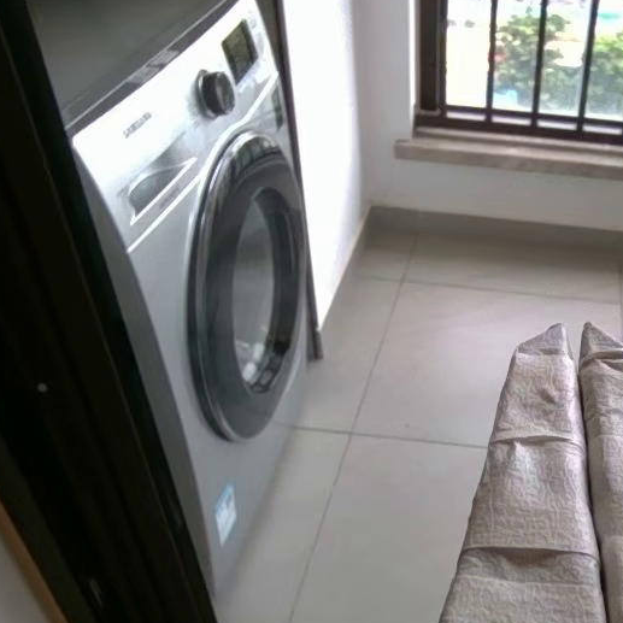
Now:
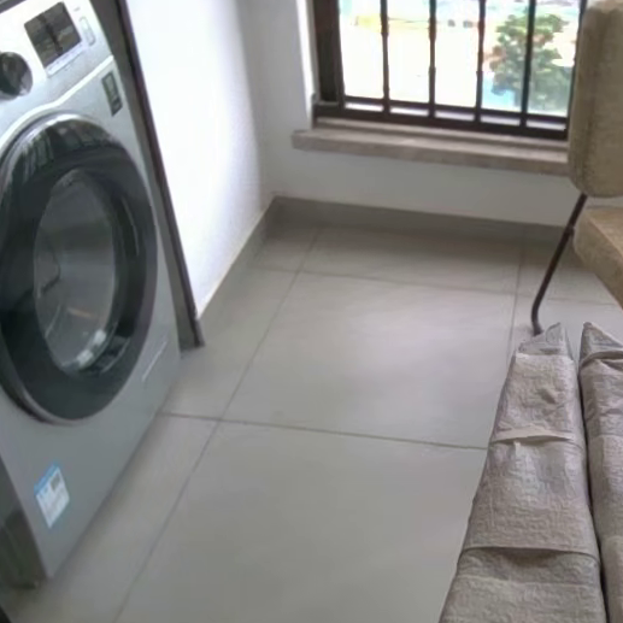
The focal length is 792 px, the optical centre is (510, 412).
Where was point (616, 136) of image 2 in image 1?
out of view
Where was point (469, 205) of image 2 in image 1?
[568, 214]
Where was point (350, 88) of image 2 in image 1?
[451, 97]
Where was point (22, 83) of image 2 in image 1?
[226, 103]
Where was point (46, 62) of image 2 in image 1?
[236, 80]
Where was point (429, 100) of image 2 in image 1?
[532, 109]
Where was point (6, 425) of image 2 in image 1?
[201, 445]
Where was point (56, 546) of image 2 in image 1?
[223, 564]
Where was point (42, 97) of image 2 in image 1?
[236, 115]
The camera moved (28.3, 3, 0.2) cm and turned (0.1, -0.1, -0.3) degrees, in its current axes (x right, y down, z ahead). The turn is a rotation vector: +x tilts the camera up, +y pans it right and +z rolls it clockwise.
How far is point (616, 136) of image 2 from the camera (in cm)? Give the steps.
In image 1: out of view, so can't triangulate
Depth: about 159.7 cm
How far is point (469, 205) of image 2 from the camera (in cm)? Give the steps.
In image 1: (568, 214)
Lens distortion: small
Corrected for the turn = (568, 214) rotated by (-0.1, 0.1, 0.3) degrees = (570, 216)
Parallax in x = 570 - 469 = 101 px
Pixels from centre = 570 - 510 = 60 px
Depth = (focal length * move right - pixels from centre * move ahead) / parallax = (792 * 28.3 - 60 * 0.2) / 101 = (22413.6 - 12) / 101 = 22401.6 / 101 = 221.8 cm
